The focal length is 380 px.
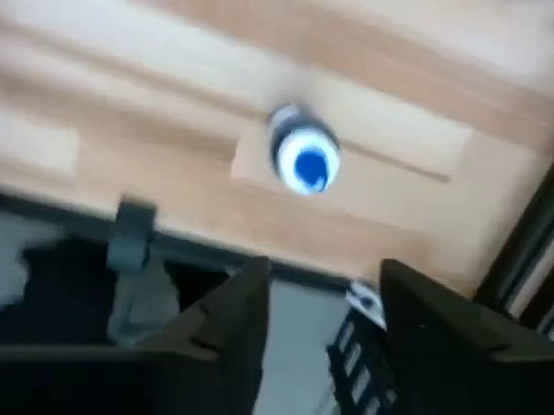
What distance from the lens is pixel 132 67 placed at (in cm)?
23.6

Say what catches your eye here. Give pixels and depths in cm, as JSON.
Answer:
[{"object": "small blue-capped bottle", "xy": [305, 160], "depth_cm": 17.1}]

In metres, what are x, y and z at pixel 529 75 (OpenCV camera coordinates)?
(0.176, -0.092, 0.253)

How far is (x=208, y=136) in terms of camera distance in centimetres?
25.5

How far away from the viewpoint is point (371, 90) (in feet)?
0.82

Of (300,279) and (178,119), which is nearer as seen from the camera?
(178,119)

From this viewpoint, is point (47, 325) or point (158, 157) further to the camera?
point (47, 325)

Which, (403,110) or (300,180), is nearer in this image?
(300,180)

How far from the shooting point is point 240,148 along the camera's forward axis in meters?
0.26

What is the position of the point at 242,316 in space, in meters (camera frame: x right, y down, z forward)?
(-0.006, 0.021, 0.071)

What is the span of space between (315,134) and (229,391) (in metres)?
0.13

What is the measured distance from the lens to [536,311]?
316 mm

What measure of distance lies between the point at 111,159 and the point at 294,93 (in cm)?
13.1

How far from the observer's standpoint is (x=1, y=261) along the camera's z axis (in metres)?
0.27

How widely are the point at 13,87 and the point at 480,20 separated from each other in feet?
0.98

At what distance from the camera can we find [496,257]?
0.31 metres

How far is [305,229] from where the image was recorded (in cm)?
28.6

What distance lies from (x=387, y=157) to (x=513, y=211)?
12.0 cm
